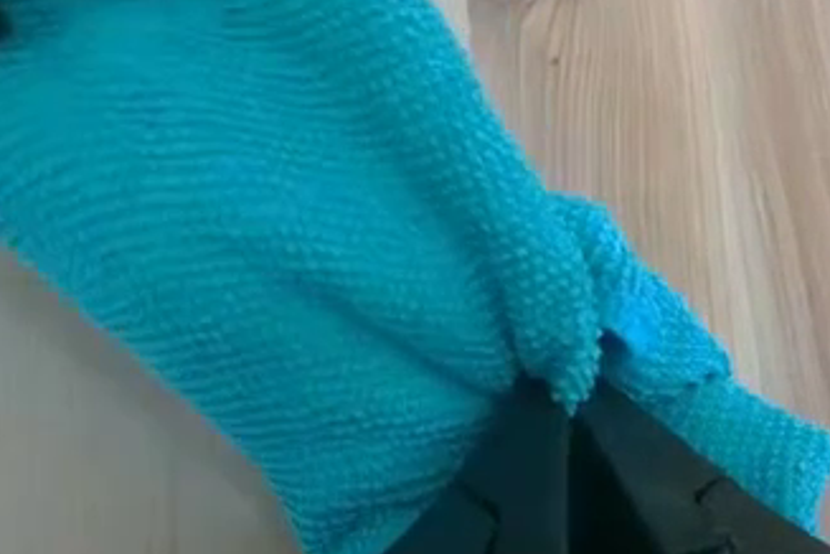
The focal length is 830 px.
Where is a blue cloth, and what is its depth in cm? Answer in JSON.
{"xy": [224, 146], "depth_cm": 10.0}
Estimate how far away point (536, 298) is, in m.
0.099
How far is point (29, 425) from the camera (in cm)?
10.3
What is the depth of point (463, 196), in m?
0.101
